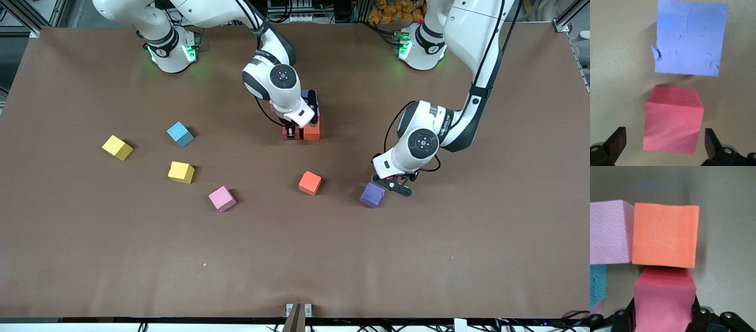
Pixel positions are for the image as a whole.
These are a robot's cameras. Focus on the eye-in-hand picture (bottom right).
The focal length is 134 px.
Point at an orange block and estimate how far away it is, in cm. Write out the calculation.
Position in the image: (665, 237)
Edges: (633, 233), (696, 237)
Apparent span = sqrt((696 - 633)**2 + (237 - 233)**2) = 63 px
True span ~ 6.1 cm
Depth = focal length * true span / apparent span = 134 * 6.1 / 63 = 13.0 cm
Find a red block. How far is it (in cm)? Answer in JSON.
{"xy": [665, 304], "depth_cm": 12.2}
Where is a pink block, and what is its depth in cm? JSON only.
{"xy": [597, 233], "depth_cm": 12.5}
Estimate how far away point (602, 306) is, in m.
0.201
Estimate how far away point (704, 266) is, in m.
0.186
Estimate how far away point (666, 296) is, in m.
0.120
